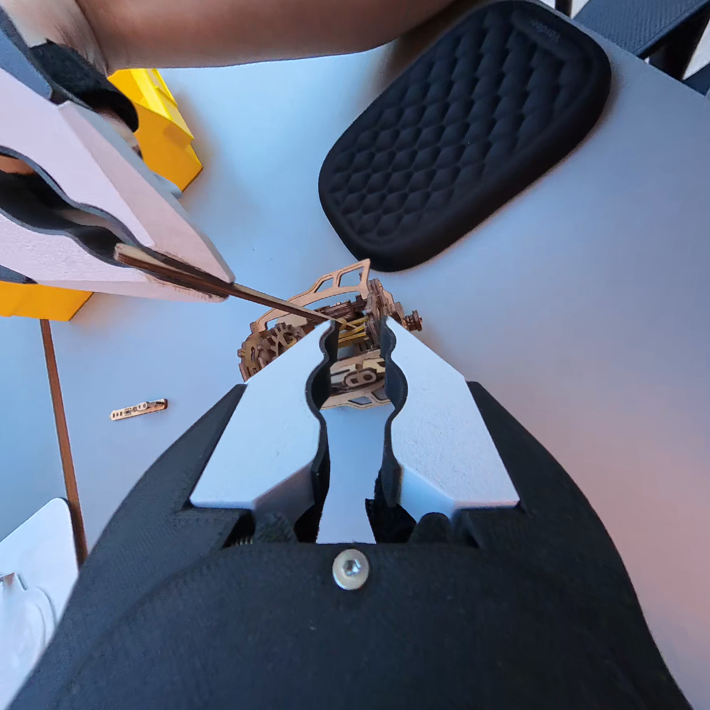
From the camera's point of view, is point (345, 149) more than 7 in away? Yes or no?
yes
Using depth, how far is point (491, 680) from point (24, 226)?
Approximately 6.4 in.
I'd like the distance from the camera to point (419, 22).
The camera is 8.8 in from point (419, 22).
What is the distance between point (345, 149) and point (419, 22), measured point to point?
It's about 4.1 in.
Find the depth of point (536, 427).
About 6.8 in.
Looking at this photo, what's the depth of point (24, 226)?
Depth: 4.1 in.
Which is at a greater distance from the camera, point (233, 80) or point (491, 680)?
Probably point (233, 80).
